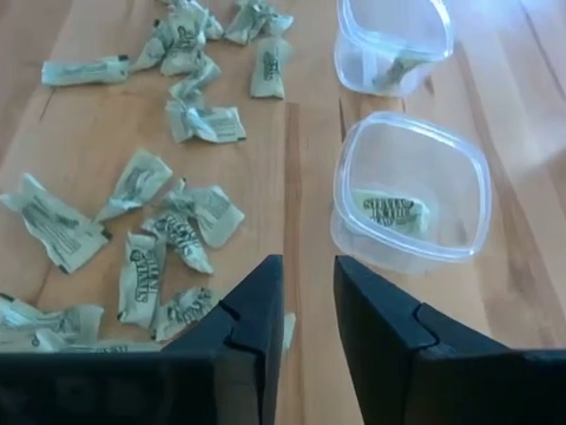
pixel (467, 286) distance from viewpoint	0.25 m
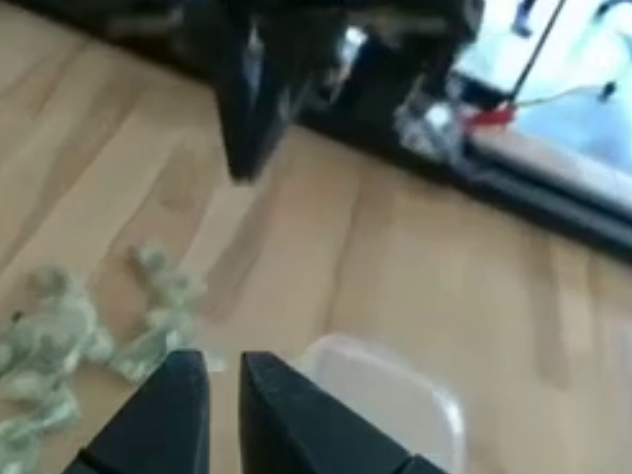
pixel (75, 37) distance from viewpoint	0.70 m
